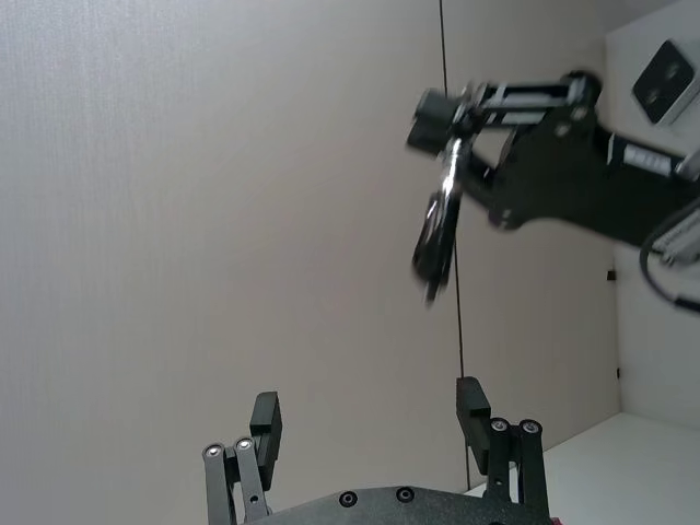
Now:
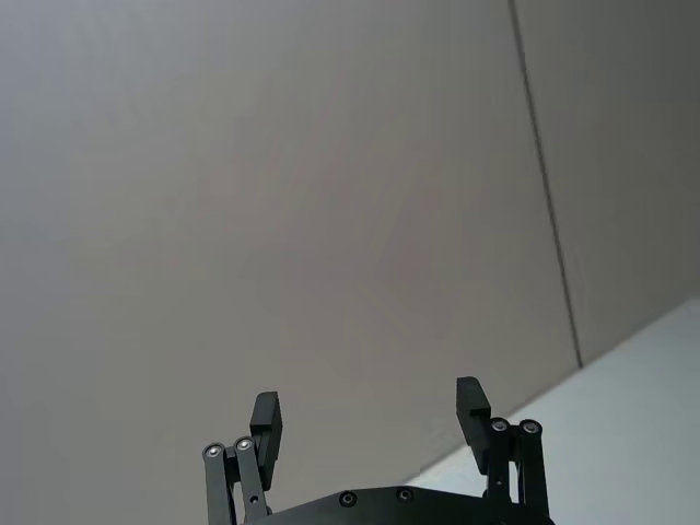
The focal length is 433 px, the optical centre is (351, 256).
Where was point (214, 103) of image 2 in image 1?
[193, 198]
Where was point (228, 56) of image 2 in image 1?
[215, 164]
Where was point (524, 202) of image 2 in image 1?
[437, 331]
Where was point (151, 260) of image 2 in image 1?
[97, 320]
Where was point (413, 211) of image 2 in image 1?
[342, 321]
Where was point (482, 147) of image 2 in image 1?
[410, 277]
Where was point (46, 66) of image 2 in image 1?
[60, 140]
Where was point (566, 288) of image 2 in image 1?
hidden
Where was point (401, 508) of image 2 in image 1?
on the gripper
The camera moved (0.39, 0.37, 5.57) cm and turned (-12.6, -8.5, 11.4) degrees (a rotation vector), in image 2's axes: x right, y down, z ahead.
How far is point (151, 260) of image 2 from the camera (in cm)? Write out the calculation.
Same point in image 1: (97, 320)
Lens distortion: small
Corrected for the turn = (97, 320) rotated by (12.6, 8.5, -11.4) degrees = (187, 262)
Disparity in x = 187 - 151 = 36 px
Pixels from centre = 187 - 351 = -164 px
Depth = (focal length * move right - pixels from centre * move ahead) / disparity = (433 * 0.39 - (-164) * 5.57) / 36 = (168.87 - (-913.48)) / 36 = 1082.35 / 36 = 30.1 cm
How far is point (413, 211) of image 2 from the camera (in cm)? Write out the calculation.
Same point in image 1: (342, 321)
Lens distortion: small
Corrected for the turn = (342, 321) rotated by (12.6, 8.5, -11.4) degrees = (410, 220)
Disparity in y = 220 - 211 = 9 px, too small to triangulate
Estimated depth ~ 40.1 cm
